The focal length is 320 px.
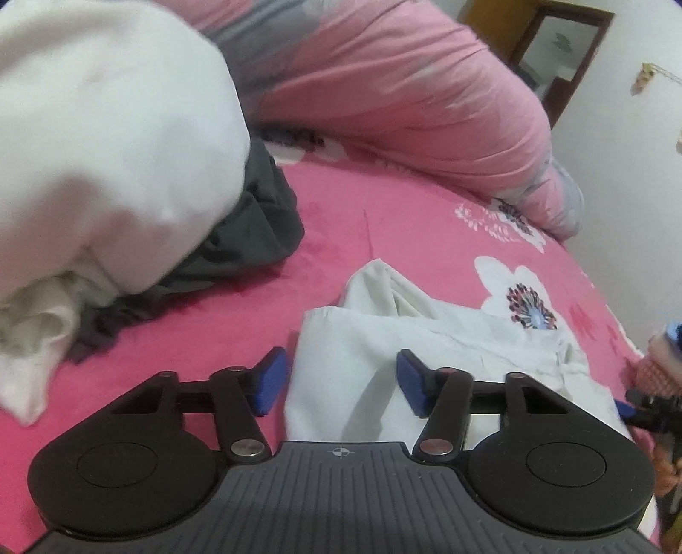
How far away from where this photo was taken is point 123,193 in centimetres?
11.4

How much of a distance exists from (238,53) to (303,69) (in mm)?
78

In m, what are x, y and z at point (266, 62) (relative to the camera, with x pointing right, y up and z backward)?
(-0.083, 0.236, -0.277)

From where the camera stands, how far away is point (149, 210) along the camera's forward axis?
129mm

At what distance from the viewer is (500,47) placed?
62.25 inches

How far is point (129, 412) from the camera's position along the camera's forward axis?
0.223 feet

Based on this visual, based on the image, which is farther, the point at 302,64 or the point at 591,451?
the point at 302,64

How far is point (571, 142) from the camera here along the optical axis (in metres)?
1.329

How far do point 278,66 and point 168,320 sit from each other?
283 millimetres

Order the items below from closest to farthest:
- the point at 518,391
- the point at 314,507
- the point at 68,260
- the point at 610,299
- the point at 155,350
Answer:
the point at 314,507
the point at 518,391
the point at 68,260
the point at 155,350
the point at 610,299

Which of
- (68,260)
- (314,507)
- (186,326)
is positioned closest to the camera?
(314,507)

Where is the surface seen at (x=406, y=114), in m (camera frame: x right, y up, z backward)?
(0.084, 0.222, -0.377)

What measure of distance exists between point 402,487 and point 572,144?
1978 mm

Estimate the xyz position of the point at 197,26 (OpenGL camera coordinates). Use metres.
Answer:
(-0.144, 0.253, -0.215)

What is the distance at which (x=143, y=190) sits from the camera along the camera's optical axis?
0.406 feet

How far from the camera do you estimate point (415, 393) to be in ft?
0.343

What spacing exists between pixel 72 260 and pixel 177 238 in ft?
0.201

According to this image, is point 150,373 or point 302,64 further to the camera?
point 302,64

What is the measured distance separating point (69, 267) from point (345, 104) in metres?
0.345

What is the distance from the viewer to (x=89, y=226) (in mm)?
105

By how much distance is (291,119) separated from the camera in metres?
0.352

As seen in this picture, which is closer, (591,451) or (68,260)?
(591,451)

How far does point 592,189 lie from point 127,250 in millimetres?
1824
